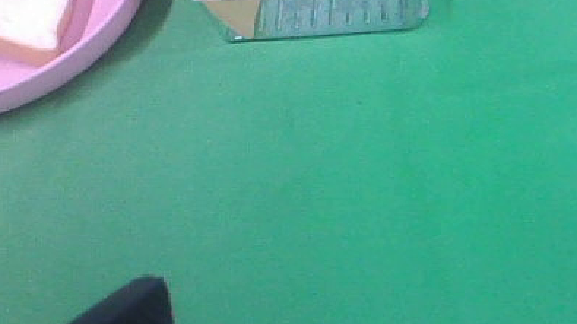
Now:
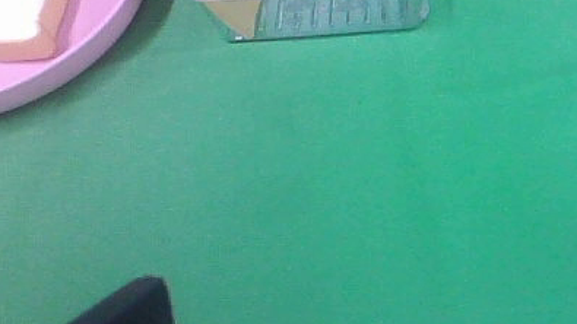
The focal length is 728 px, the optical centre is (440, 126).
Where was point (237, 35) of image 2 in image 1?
[236, 35]
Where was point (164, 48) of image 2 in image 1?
[163, 49]
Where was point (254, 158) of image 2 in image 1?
[254, 158]
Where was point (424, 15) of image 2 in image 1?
[423, 15]
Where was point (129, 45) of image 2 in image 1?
[128, 46]
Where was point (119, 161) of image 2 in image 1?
[118, 161]
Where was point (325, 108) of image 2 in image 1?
[324, 108]
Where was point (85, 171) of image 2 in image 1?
[84, 171]
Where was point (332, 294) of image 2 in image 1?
[331, 294]
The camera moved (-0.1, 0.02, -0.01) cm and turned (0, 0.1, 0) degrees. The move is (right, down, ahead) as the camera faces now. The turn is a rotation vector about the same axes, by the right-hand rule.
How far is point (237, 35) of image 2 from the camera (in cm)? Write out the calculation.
Same point in image 1: (236, 35)
Lens distortion: small
With the camera's turn undone = (236, 35) rotated by (0, -0.1, 0) degrees = (235, 35)
Shift in x = 235 - 237 = -2 px, too small to triangulate
Depth ≈ 43.8 cm
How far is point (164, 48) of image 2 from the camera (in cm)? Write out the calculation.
Same point in image 1: (163, 49)
Lens distortion: small
With the camera's turn undone = (163, 49) rotated by (0, -0.1, 0) degrees = (162, 49)
Shift in x = 162 - 164 = -2 px, too small to triangulate
Depth ≈ 43.9 cm
